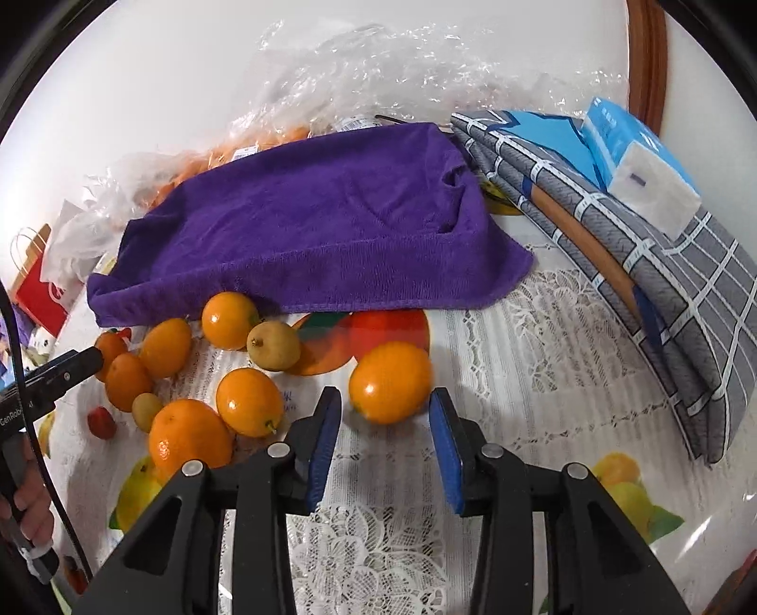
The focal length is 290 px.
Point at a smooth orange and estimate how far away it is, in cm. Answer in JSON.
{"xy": [391, 382], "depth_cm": 10.7}
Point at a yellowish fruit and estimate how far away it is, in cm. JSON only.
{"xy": [273, 346], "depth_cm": 13.1}
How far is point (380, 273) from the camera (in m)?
0.144
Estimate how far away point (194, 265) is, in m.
0.214
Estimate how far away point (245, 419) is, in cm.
11.0
